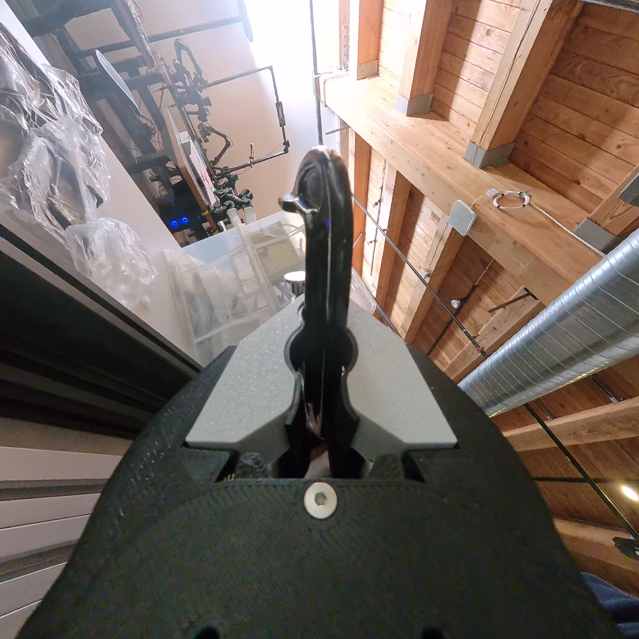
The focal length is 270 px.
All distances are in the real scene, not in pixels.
Euclidean distance the point at column 417, row 109 to the point at column 52, row 468:
13.3 feet
z offset the point at column 564, row 431 from the point at column 52, row 76:
7.9 feet
viewer distance to the point at column 417, row 109:
10.1 feet
